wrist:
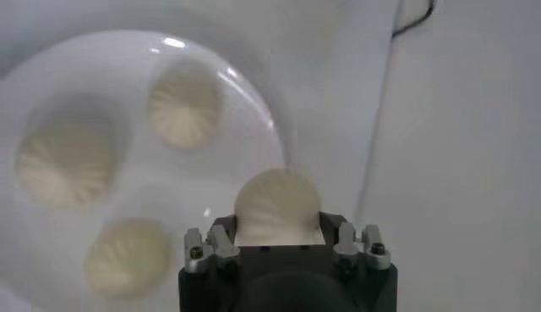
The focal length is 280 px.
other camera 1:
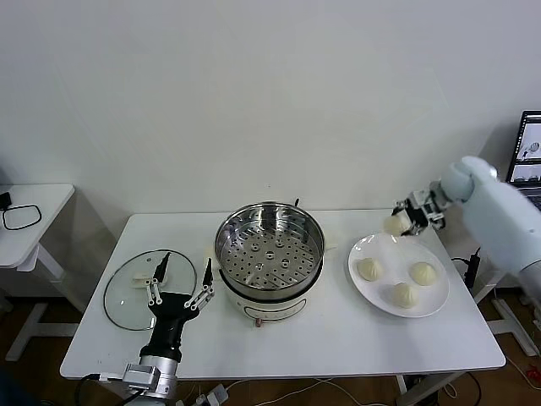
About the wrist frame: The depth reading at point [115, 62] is twenty-nine centimetres.
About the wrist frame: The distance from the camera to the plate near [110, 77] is twenty-nine centimetres.
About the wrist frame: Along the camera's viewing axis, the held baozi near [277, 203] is twenty-four centimetres out.
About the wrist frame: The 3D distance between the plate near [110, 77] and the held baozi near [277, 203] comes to twenty-two centimetres.
